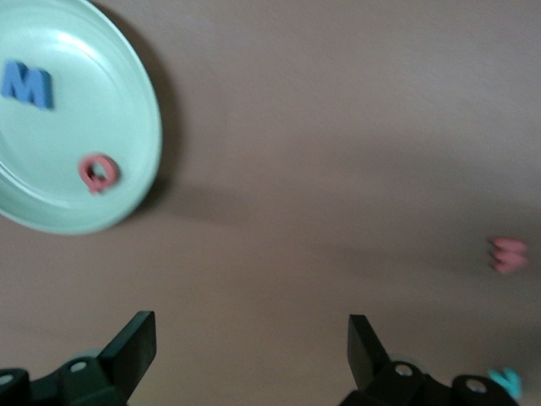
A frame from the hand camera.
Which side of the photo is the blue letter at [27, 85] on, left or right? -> Left.
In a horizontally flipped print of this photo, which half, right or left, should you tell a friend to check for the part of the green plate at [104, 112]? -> Right.
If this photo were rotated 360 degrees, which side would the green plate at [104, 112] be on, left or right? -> Left.
